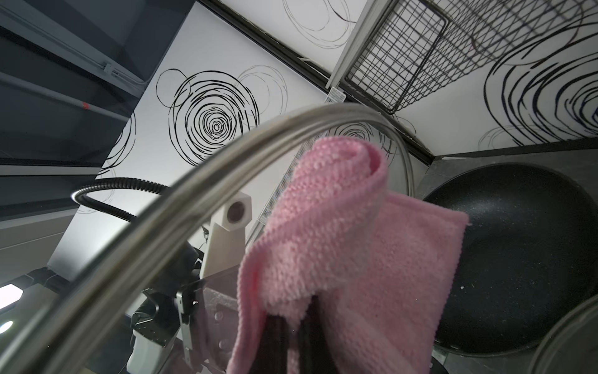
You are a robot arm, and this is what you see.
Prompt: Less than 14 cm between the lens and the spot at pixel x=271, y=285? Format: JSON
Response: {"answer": true}

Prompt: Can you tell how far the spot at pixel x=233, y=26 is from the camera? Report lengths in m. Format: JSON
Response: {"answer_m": 0.693}

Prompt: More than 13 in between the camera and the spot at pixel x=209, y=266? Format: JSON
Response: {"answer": false}

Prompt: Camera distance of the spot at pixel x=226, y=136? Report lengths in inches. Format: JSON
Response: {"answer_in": 28.5}

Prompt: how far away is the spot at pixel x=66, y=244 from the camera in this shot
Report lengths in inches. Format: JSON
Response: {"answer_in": 28.3}

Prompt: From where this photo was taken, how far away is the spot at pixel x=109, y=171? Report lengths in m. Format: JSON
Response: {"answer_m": 0.716}

